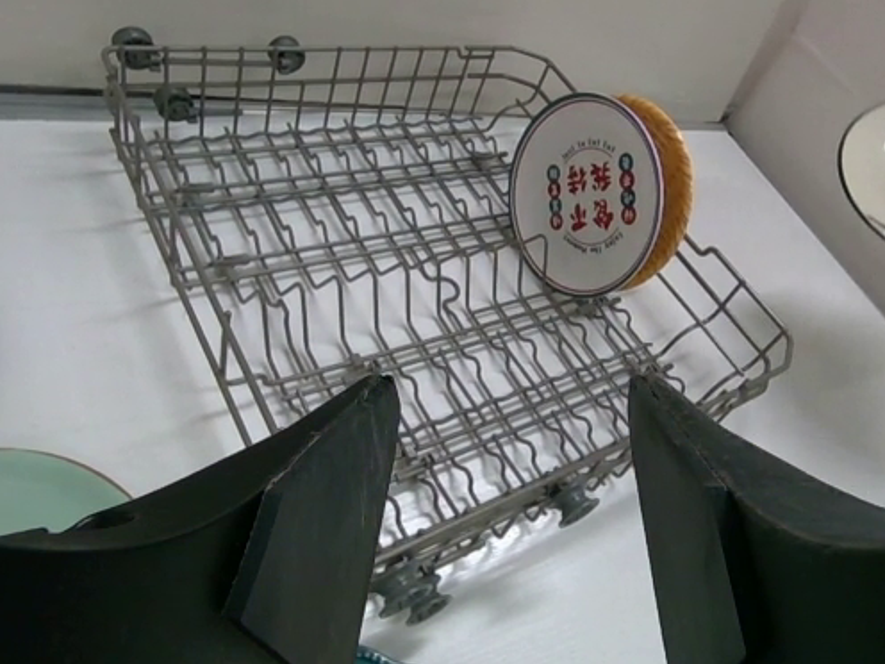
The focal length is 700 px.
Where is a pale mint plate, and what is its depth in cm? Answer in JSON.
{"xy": [15, 488], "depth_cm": 38.4}
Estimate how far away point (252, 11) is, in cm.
62.0
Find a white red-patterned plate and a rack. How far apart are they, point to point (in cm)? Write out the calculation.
White red-patterned plate: pixel (586, 191), depth ≈ 62.5 cm
Rack: pixel (320, 188), depth ≈ 63.1 cm
Gap in the image plane ≈ 24.0 cm
Depth gap = 63.1 − 62.5 = 0.6 cm
Straight-line distance = √(gap in the image plane² + depth gap²) = √(24.0² + 0.6²) = 24.0 cm
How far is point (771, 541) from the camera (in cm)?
6.3
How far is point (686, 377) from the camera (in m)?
0.650
